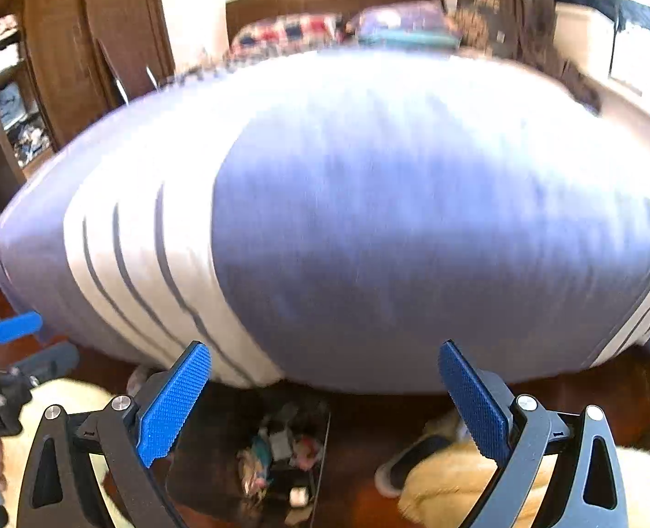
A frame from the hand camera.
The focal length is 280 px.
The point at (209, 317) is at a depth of 217 millimetres.
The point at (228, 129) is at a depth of 229 millimetres.
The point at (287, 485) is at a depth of 398 millimetres.
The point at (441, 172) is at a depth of 164 millimetres.
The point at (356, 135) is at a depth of 191 millimetres.
